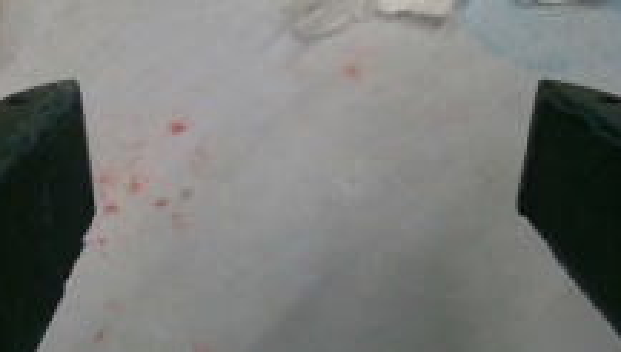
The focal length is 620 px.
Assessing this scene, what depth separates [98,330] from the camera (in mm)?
134

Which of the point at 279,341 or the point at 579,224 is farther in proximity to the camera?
the point at 279,341

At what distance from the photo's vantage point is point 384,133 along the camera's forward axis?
14.1 cm

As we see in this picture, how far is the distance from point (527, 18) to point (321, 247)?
0.239 feet

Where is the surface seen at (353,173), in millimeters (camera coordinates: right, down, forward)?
(9, -1, 138)

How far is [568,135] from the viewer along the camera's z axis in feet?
0.297

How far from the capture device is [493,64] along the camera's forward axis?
0.144 meters

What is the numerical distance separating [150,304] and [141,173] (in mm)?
34

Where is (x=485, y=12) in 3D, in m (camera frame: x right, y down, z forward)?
(0.042, -0.039, 0.151)

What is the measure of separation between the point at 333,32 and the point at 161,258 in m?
0.070

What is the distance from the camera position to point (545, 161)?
0.314ft

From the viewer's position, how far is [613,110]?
0.089 m

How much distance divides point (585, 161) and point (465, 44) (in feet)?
0.219

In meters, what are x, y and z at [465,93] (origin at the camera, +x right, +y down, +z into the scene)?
(0.035, -0.019, 0.142)

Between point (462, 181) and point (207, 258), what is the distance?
2.25 inches

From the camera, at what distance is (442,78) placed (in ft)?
0.475

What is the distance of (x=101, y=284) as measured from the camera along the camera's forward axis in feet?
0.454

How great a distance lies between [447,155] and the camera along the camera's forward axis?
13.5 centimetres

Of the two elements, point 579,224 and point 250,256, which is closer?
point 579,224

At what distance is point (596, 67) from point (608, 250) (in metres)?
0.067

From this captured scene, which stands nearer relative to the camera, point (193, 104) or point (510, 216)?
point (510, 216)

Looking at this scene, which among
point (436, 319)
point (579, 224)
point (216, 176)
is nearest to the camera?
point (579, 224)

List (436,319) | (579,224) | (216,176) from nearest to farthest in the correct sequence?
(579,224)
(436,319)
(216,176)
